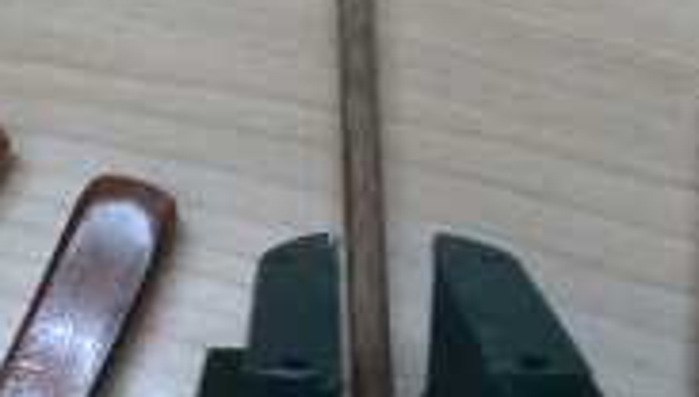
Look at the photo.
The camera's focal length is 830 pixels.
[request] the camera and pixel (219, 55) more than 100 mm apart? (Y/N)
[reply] Y.
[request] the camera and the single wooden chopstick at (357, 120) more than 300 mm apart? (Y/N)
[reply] N.
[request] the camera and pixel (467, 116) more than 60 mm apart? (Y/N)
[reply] Y.
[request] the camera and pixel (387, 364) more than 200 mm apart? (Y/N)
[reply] N.
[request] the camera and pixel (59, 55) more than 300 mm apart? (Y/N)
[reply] N.
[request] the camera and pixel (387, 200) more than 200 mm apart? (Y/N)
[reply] N.
